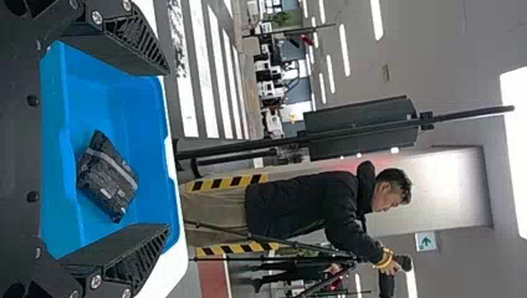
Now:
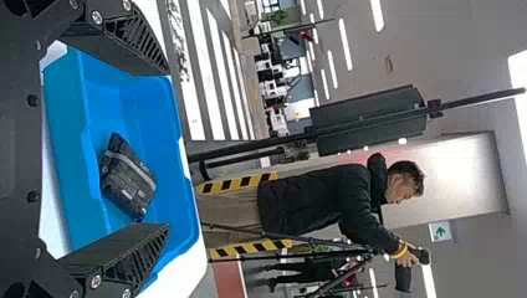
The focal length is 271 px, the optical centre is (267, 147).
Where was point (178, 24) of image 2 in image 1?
[178, 19]
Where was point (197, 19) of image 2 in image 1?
[197, 16]
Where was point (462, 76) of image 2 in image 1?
[456, 90]
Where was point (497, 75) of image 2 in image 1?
[490, 89]
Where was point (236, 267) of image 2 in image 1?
[222, 267]
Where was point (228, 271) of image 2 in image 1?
[213, 270]
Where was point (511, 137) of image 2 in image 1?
[499, 152]
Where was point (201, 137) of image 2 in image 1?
[195, 134]
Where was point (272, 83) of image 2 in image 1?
[270, 84]
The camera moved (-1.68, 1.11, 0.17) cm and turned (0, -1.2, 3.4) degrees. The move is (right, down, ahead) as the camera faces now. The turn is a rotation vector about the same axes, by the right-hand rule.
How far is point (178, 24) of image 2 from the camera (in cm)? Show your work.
In image 1: (178, 19)
Lens distortion: small
Corrected for the turn = (178, 19) rotated by (0, 1.2, -3.4) degrees = (177, 25)
Shift in x = 177 - 178 = -1 px, too small to triangulate
Depth ≈ 297.4 cm
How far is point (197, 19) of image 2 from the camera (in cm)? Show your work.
In image 1: (197, 16)
Lens distortion: small
Corrected for the turn = (197, 16) rotated by (0, 1.2, -3.4) degrees = (195, 21)
Shift in x = 195 - 197 = -2 px, too small to triangulate
Depth ≈ 375.3 cm
